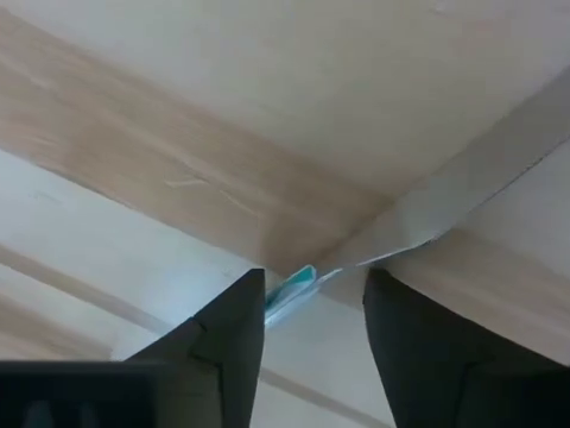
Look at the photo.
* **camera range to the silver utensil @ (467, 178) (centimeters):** 8.2
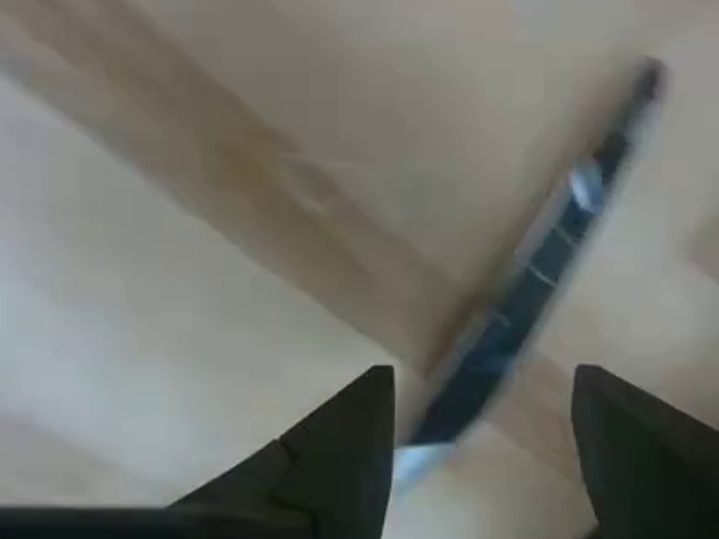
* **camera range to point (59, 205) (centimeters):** 10.5
